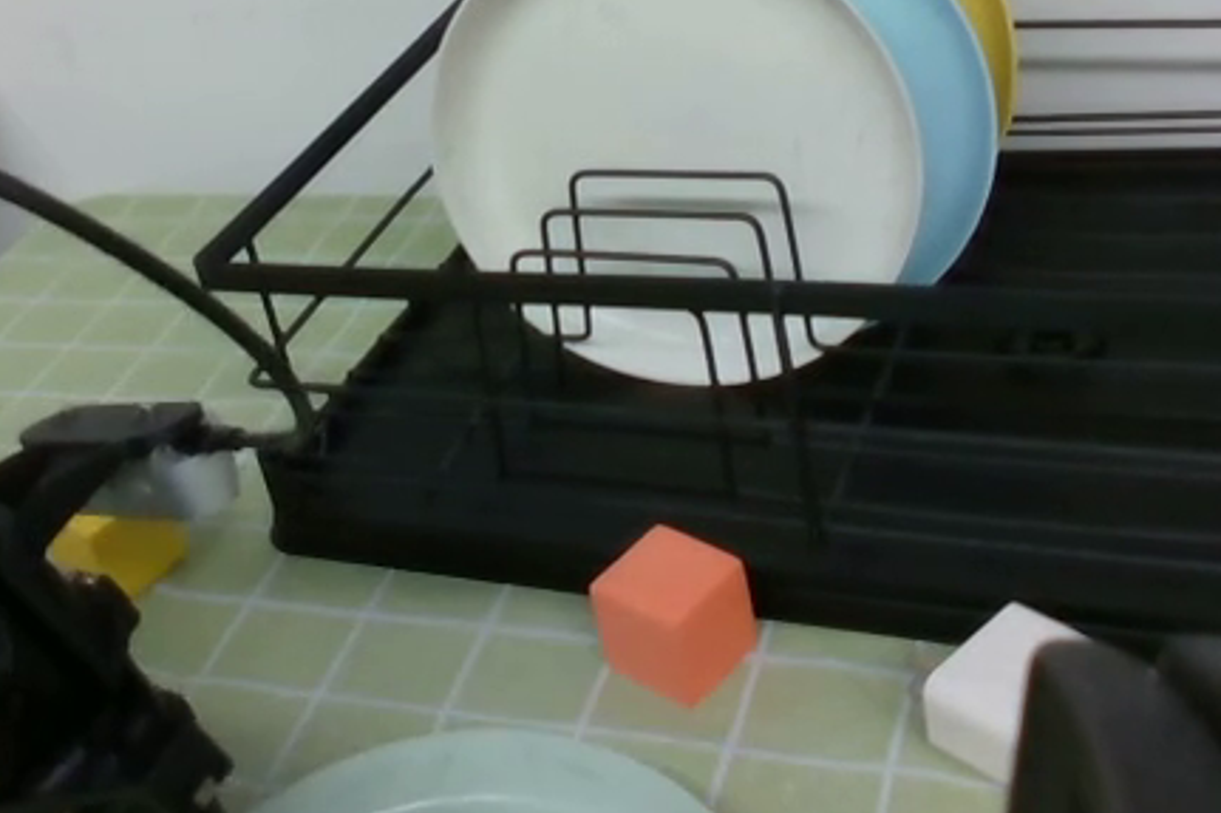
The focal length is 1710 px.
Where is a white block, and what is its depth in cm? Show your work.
Location: (975, 692)
Edge pixels: (955, 755), (1027, 611)
Size in the image = sqrt((1027 - 955)^2 + (755 - 611)^2) = 161 px
Real size: about 4.8 cm
Distance = focal length * real size / size in the image = 1710 * 4.8 / 161 = 51.0 cm
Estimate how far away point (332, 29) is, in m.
0.906
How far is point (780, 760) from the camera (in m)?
0.523
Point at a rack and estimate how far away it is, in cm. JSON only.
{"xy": [1106, 429], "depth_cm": 58.8}
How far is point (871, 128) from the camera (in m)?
0.597
